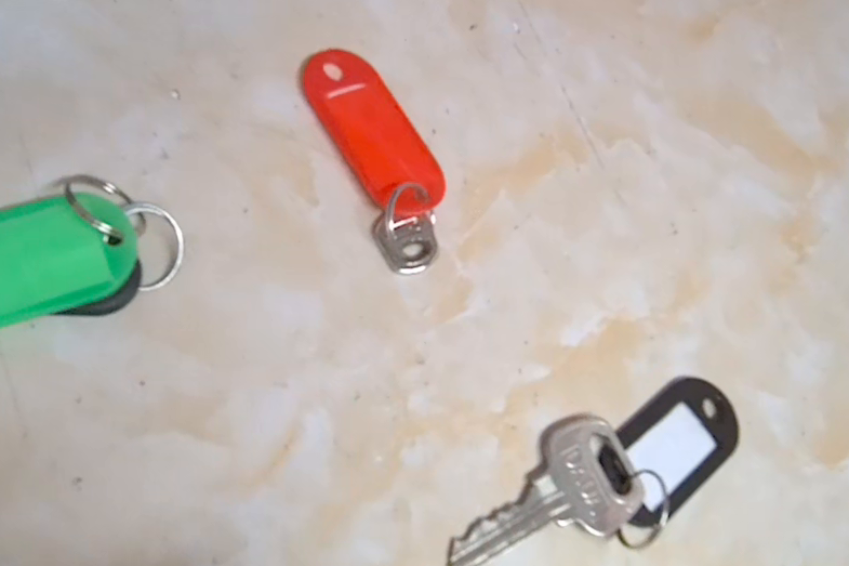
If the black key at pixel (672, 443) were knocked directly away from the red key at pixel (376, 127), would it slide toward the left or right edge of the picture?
right
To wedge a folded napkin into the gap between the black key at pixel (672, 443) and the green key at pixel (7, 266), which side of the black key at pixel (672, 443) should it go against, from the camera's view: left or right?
left
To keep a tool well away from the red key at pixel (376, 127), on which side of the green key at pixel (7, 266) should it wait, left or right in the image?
left
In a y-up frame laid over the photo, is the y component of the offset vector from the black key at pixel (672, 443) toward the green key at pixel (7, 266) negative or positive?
positive
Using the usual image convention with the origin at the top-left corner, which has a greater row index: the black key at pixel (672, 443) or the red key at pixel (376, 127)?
the black key
